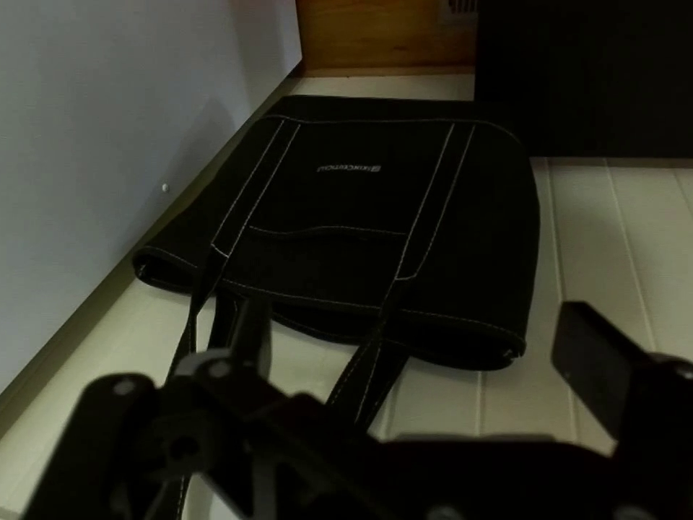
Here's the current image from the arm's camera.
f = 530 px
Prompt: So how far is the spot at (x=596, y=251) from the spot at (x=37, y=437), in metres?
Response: 0.671 m

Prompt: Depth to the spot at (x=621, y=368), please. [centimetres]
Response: 13.1 cm

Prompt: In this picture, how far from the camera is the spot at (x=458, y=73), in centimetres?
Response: 121.1 cm

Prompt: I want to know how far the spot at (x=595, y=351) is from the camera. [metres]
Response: 0.142 m

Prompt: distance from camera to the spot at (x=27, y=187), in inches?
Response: 19.9 in

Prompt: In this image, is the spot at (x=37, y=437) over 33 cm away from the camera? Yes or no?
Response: yes

